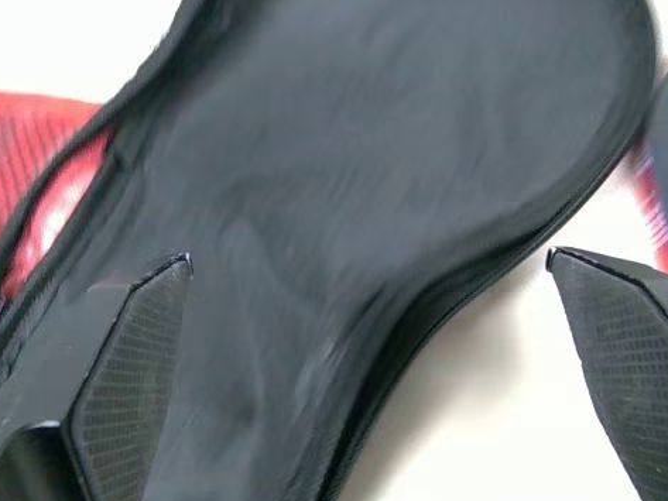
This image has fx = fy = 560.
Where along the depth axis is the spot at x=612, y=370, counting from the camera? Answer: Roughly 3.4 inches from the viewpoint.
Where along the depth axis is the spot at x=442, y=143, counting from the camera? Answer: Roughly 6.8 inches from the viewpoint.
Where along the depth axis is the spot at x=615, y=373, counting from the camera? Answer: Roughly 3.4 inches from the viewpoint.
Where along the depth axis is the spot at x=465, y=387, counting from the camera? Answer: Roughly 6.1 inches from the viewpoint.
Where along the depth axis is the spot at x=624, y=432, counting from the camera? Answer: Roughly 3.3 inches from the viewpoint.
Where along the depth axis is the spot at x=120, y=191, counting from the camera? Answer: Roughly 7.7 inches from the viewpoint.
